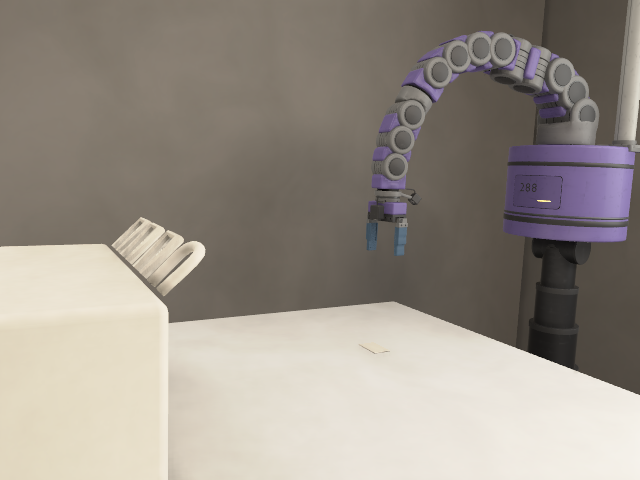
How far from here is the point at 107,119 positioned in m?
2.03

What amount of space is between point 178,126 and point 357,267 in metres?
1.06

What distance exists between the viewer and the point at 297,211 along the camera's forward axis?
244.5 centimetres

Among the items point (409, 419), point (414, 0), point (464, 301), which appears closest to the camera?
point (409, 419)

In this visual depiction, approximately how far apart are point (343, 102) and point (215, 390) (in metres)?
1.73

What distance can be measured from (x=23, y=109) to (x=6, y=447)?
1628mm

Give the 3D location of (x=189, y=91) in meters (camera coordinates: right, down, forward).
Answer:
(-0.514, -0.585, 2.154)

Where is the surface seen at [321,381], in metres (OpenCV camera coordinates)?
(0.003, 0.287, 1.109)

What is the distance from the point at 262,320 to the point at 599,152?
3.341 ft

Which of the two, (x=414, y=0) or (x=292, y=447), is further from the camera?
(x=414, y=0)

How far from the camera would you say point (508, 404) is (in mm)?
1031

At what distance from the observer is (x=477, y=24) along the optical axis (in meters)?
2.79

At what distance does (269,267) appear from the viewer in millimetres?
2415

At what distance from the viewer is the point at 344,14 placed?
7.976 feet

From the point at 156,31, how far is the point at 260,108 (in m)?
0.49

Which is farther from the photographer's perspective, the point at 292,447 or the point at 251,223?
the point at 251,223

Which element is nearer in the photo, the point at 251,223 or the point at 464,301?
the point at 251,223

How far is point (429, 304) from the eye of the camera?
2.88 metres

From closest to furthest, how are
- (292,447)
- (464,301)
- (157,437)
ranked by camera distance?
(157,437) → (292,447) → (464,301)

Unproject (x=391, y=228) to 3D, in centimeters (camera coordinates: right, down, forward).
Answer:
(35.3, -5.7, 270.2)

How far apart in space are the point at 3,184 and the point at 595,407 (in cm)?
190.2

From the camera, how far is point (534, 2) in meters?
2.96

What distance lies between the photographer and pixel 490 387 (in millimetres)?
1111
